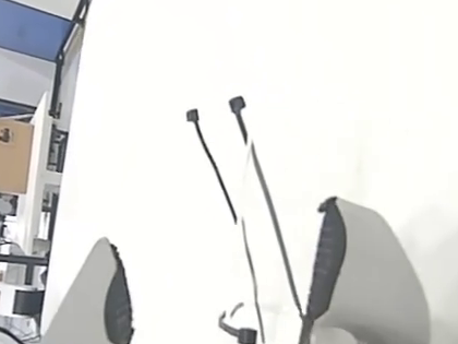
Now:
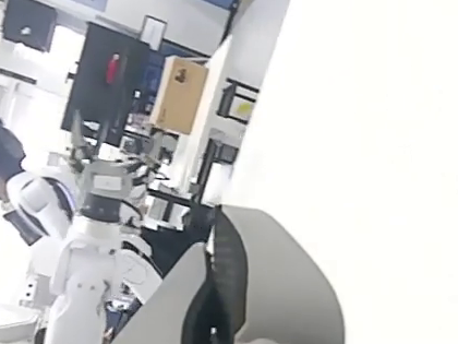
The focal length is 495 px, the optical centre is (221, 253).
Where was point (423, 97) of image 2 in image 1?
[165, 150]
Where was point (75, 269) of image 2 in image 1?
out of view
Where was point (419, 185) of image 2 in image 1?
[169, 232]
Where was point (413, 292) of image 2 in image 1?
[173, 335]
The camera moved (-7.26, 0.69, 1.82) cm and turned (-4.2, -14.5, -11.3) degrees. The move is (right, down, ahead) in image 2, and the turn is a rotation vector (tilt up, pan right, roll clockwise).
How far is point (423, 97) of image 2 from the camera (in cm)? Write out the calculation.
Match in image 1: (165, 150)
Lens distortion: small
Without the rotation = (165, 150) rotated by (4.2, 14.5, 11.3) degrees = (316, 114)
Disparity in x = 316 - 423 = -107 px
Pixels from centre = 316 - 221 = 95 px
Depth = (focal length * move right - pixels from centre * move ahead) / disparity = (495 * (-7.26) - 95 * 1.82) / (-107) = (-3593.7 - 172.9) / (-107) = -3766.6 / (-107) = 35.2 cm
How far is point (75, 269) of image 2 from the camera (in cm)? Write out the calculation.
Match in image 1: out of view, so can't triangulate
Depth ~ 68.7 cm
